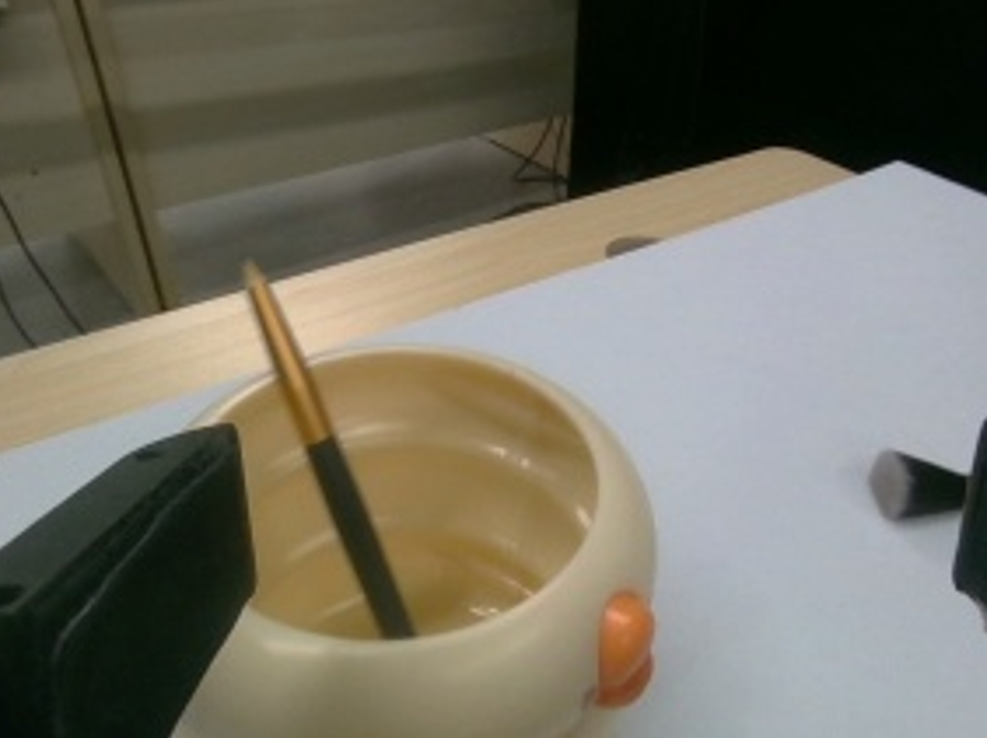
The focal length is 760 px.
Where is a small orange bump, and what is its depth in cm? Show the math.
Position in the image: (628, 624)
Edge pixels: (622, 706), (628, 594)
Apparent size = sqrt((628 - 622)^2 + (706 - 594)^2) = 112 px
Physical size ≈ 2.0 cm
Distance from the camera = focal length * physical size / apparent size = 760 * 2.0 / 112 = 13.6 cm
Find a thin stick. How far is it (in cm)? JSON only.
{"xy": [295, 375], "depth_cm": 16.1}
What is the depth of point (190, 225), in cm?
159.4
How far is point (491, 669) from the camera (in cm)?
11.8
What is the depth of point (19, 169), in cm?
115.9
